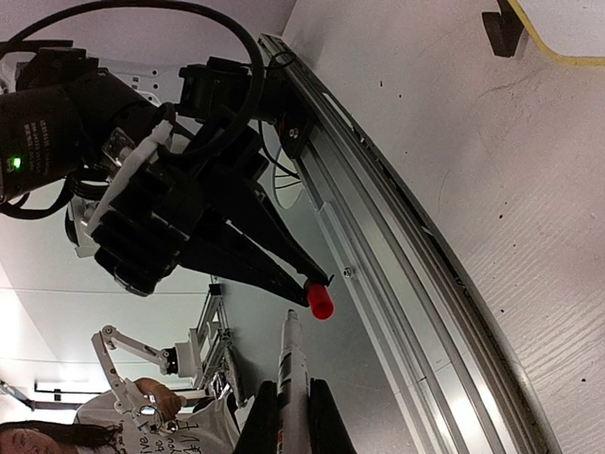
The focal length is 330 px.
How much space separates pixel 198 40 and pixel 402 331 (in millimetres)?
564

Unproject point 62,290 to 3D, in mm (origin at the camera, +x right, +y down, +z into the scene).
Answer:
(-1096, 292, 1252)

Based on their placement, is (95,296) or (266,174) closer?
(266,174)

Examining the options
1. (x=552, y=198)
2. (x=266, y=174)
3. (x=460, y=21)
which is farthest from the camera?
(x=266, y=174)

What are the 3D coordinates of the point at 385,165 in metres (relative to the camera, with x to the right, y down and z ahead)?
(0.083, -0.058, 0.288)

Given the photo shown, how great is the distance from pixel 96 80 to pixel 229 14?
16.70 inches

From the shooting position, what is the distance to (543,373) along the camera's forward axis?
0.15 meters

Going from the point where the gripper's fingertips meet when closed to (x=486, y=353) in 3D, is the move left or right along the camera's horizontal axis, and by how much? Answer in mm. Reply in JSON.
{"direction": "right", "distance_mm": 126}

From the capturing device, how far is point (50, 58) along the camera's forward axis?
0.17 m

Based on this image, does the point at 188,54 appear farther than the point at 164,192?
Yes

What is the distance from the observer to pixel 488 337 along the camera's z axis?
0.615ft

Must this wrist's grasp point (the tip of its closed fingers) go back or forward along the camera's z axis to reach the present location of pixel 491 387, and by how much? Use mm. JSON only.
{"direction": "forward", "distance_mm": 77}

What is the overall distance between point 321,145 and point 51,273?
1392 mm

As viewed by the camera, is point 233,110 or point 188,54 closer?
point 233,110

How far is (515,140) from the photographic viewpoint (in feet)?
0.57

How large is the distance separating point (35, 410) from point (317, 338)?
3.49 m

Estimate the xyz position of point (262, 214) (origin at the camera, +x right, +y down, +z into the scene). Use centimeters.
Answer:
(-1.7, -0.7, 16.6)

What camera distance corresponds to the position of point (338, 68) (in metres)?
0.36

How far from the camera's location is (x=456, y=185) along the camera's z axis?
0.22 m

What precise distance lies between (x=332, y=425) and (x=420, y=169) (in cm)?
22.8

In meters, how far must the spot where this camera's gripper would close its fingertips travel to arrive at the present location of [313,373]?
0.30

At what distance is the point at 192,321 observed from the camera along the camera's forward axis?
174.0 cm

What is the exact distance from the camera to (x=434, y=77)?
23.4cm

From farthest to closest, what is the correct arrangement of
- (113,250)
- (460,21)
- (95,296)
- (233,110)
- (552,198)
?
1. (95,296)
2. (233,110)
3. (460,21)
4. (552,198)
5. (113,250)

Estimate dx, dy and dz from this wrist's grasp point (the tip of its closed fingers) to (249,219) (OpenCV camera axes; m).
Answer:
(-0.026, -0.056, 0.070)

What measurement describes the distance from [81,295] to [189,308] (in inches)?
22.64

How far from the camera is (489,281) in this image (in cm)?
19.2
